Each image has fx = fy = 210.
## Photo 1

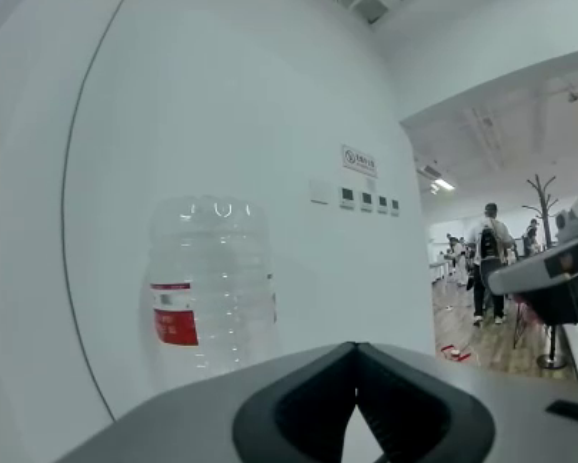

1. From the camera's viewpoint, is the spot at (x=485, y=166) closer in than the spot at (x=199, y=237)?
no
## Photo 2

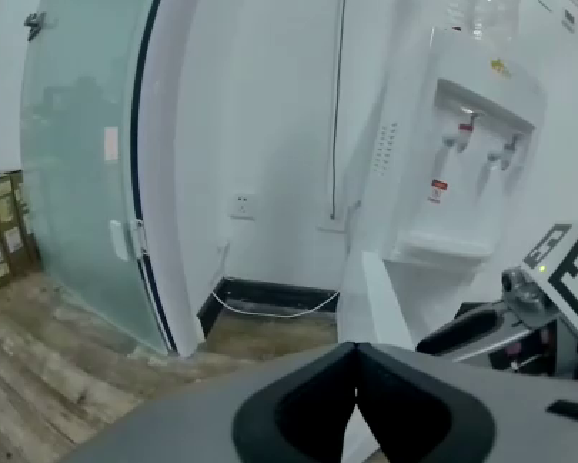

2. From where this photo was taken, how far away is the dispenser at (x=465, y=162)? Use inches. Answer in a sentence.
From where the picture was taken, the dispenser at (x=465, y=162) is about 13in away.
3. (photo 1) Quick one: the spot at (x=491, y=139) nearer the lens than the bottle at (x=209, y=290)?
no
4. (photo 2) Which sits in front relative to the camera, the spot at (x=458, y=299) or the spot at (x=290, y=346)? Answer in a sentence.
Weighing the spot at (x=458, y=299) against the spot at (x=290, y=346) for camera distance, the nearer is the spot at (x=458, y=299).
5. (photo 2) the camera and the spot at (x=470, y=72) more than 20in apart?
no
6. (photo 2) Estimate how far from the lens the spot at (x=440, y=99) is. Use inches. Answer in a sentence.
Seen from the camera, the spot at (x=440, y=99) lies at a depth of 11in.
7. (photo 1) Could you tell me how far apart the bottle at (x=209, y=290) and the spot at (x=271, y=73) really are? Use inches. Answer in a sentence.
The distance of the bottle at (x=209, y=290) from the spot at (x=271, y=73) is about 34in.
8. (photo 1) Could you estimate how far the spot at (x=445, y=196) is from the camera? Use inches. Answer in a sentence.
The camera sees the spot at (x=445, y=196) at a depth of 205in.
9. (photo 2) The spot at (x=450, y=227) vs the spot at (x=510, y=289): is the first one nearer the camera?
no
